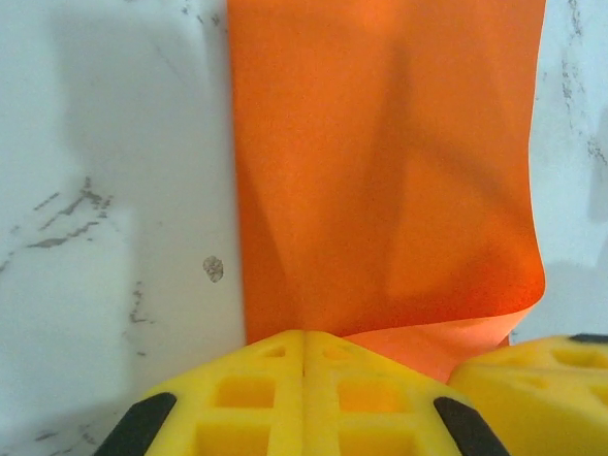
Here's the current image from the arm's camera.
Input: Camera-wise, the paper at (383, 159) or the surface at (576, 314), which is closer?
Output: The paper at (383, 159).
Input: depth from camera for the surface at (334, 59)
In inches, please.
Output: 3.2 in.
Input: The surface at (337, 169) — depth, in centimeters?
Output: 8.9 cm.
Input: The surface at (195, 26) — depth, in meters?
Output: 0.067 m.
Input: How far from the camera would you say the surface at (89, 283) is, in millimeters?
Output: 66 mm.
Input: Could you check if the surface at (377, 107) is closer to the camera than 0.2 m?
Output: Yes.
